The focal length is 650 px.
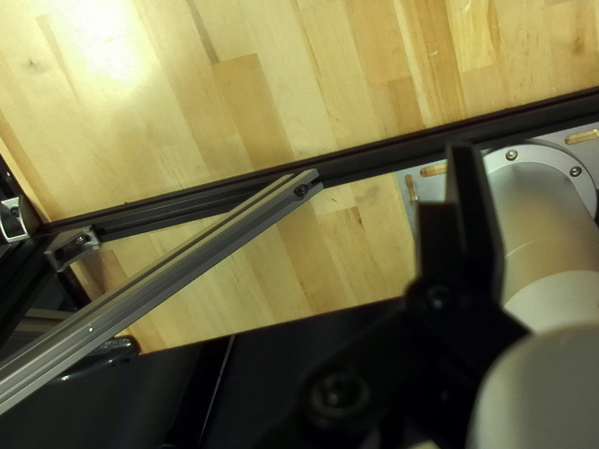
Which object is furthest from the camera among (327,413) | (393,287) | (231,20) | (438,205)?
(393,287)

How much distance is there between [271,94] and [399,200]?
135 mm

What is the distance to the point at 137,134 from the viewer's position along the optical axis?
0.521 meters

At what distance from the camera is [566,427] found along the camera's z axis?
0.064m

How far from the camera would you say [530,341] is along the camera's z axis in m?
0.075

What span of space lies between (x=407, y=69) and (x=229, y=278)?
9.68 inches

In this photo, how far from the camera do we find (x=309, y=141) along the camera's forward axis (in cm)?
51.2

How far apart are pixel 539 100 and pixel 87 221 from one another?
374 mm

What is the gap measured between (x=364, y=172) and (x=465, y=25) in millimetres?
135

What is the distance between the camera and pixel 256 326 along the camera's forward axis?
2.030 ft

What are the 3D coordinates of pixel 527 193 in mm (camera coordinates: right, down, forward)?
(161, -21, 440)

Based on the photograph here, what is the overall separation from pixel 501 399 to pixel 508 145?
1.468 ft

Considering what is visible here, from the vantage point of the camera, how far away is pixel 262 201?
0.480 m

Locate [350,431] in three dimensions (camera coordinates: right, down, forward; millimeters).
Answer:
(7, 28, 91)

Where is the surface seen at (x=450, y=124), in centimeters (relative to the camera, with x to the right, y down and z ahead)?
(11.8, -7.8, 49.3)

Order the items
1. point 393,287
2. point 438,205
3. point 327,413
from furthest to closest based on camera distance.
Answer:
point 393,287 → point 438,205 → point 327,413

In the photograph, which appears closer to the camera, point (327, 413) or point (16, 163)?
point (327, 413)

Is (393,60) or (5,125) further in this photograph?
(5,125)

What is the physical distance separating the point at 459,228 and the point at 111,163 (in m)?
0.462

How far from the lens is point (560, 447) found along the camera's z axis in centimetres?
6.3

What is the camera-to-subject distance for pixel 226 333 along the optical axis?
24.64 inches

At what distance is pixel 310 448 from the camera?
9.0 centimetres

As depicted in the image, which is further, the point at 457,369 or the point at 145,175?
the point at 145,175
